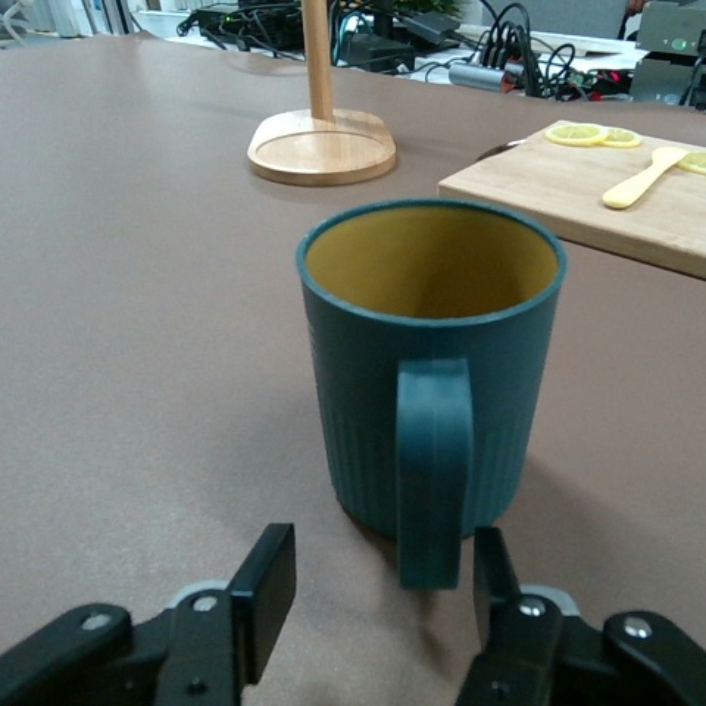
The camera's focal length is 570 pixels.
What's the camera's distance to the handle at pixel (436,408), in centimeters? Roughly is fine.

About 13 cm from the camera.

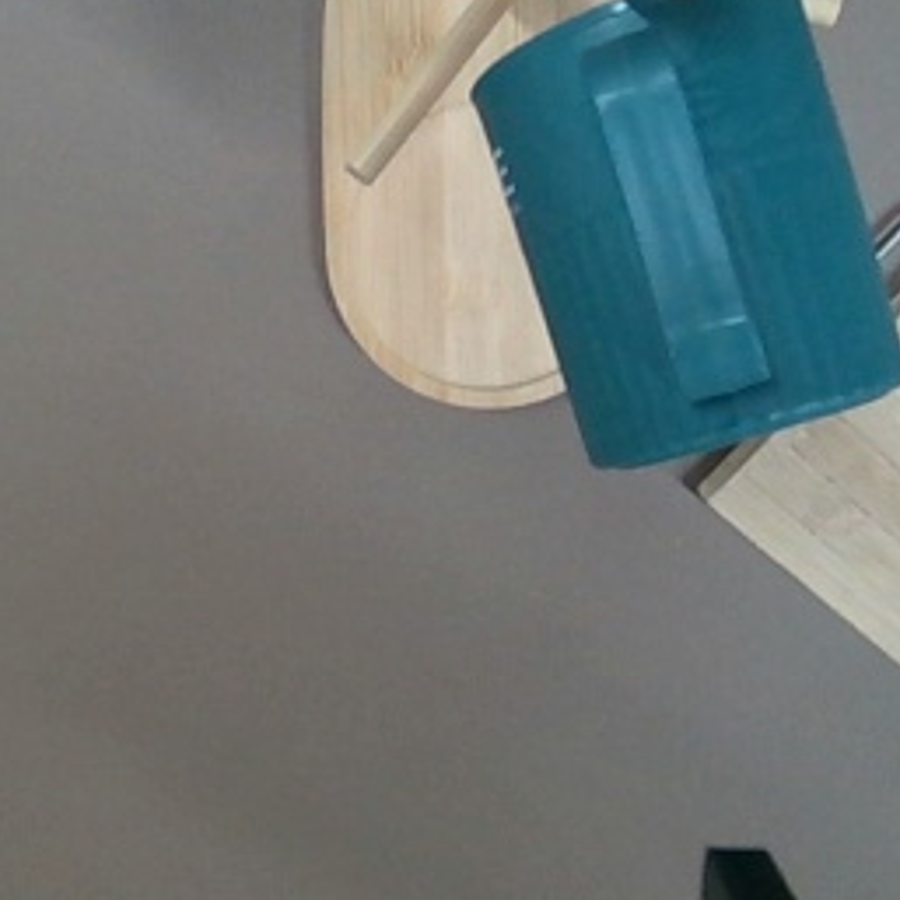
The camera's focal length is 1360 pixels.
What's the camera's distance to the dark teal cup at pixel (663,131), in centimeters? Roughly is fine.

About 27 cm from the camera.

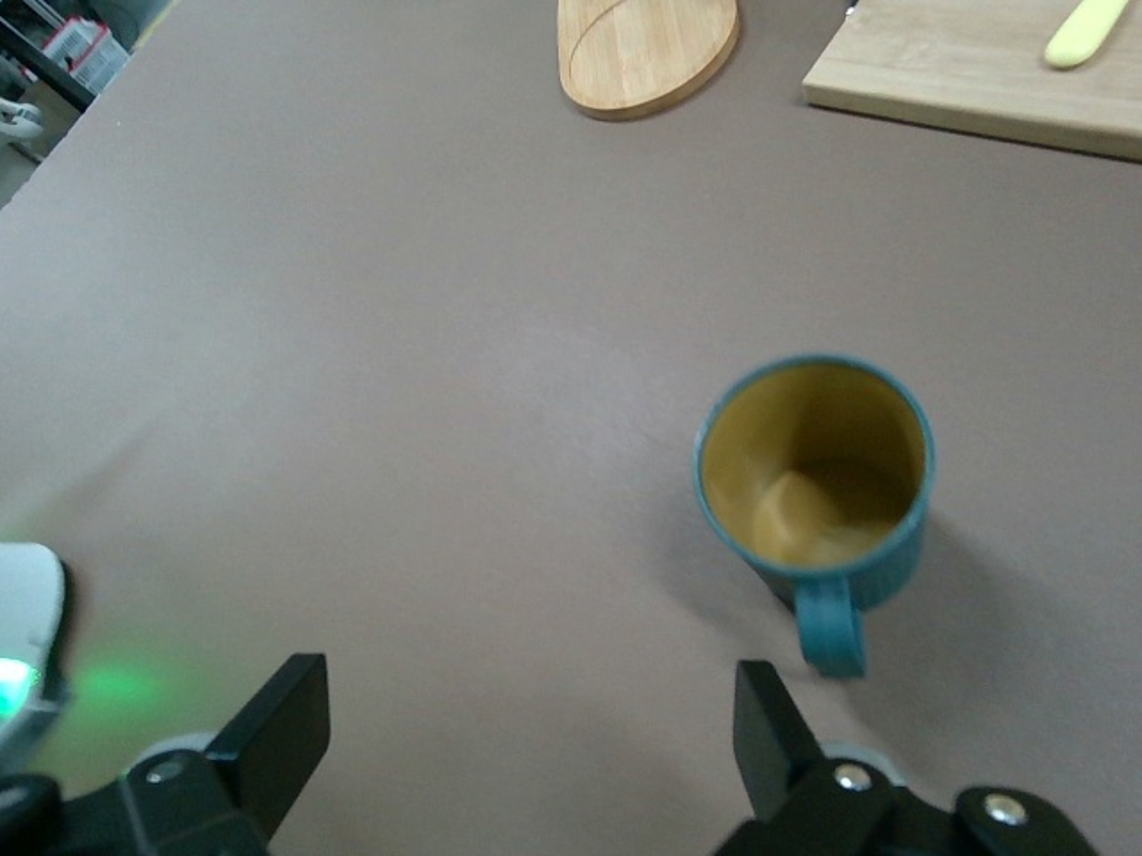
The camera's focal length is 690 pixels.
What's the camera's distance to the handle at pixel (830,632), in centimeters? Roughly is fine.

About 23 cm from the camera.

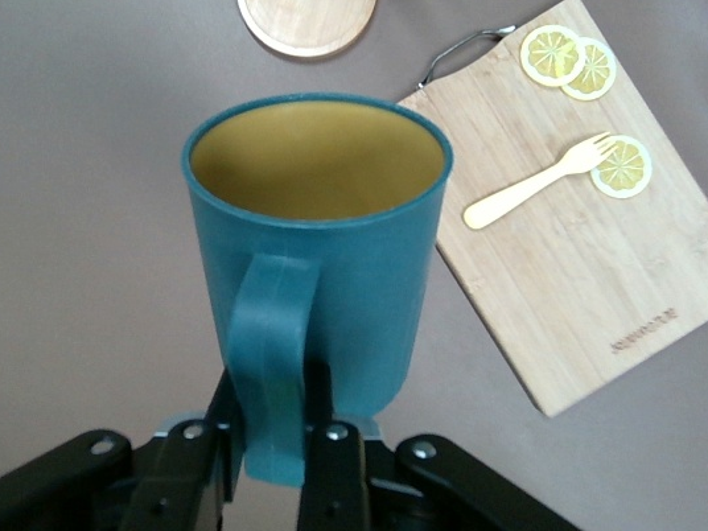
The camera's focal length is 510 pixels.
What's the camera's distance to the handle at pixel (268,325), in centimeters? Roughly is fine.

About 12 cm from the camera.

